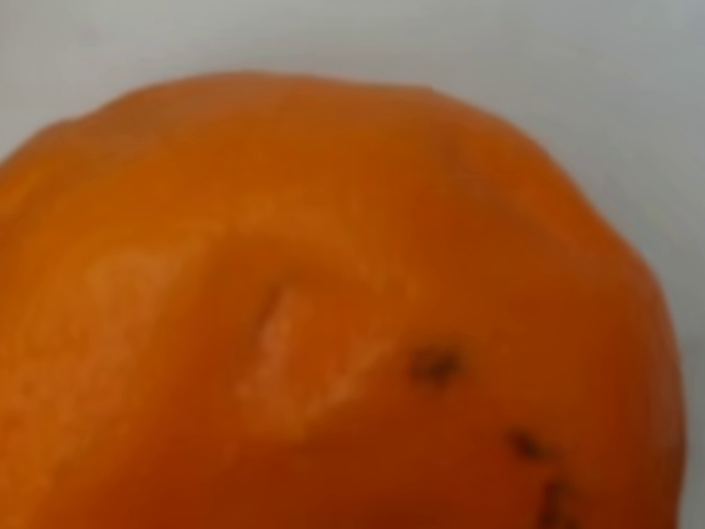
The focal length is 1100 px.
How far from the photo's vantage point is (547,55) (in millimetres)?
129

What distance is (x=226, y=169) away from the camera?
8.5 centimetres

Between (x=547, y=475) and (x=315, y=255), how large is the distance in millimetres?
24

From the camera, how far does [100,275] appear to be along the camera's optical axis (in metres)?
0.083

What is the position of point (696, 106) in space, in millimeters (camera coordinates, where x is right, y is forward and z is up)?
(40, 132, 19)

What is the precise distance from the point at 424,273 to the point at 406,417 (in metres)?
0.011

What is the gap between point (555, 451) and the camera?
85 mm

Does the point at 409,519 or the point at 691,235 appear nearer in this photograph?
the point at 409,519

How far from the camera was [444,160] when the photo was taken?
0.089 meters

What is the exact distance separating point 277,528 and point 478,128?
0.125 ft

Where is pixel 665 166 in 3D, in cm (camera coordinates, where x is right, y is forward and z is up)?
(3.7, 13.4, 1.2)

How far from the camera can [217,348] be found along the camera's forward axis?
0.268 feet

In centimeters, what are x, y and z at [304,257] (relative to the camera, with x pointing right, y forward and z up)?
(-0.4, 8.2, 0.1)

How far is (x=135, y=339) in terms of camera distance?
8.2cm

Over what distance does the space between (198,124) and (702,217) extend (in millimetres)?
71

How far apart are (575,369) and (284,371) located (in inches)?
0.88

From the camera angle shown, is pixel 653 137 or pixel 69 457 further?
pixel 653 137

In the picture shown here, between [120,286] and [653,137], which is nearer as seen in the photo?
[120,286]

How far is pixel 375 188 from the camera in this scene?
0.085 m

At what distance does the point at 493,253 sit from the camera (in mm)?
86
